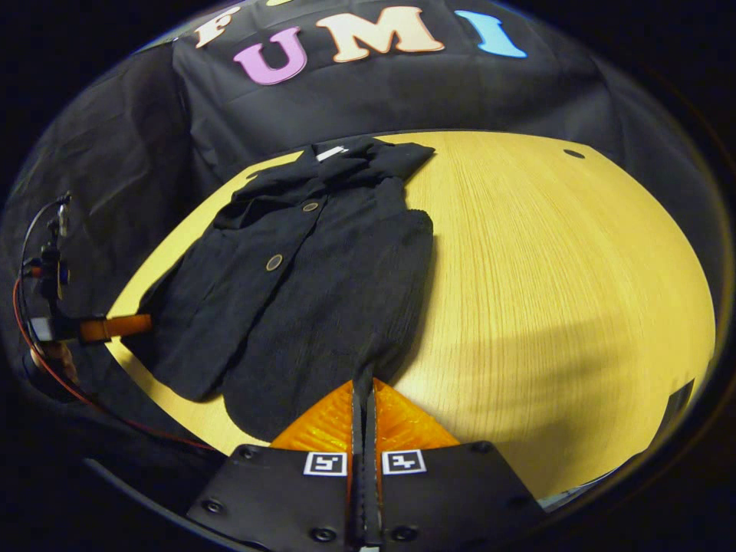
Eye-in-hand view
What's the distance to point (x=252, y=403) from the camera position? Point (x=252, y=403) sits about 15.0 centimeters away.
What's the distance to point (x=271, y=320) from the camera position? Point (x=271, y=320) sits about 20.7 centimeters away.
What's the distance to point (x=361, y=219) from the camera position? Point (x=361, y=219) sits about 28.5 centimeters away.
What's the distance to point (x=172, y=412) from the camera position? Point (x=172, y=412) sits about 15.7 centimeters away.
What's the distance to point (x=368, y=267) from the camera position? Point (x=368, y=267) sits about 21.8 centimeters away.
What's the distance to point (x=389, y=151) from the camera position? Point (x=389, y=151) sits about 42.0 centimeters away.
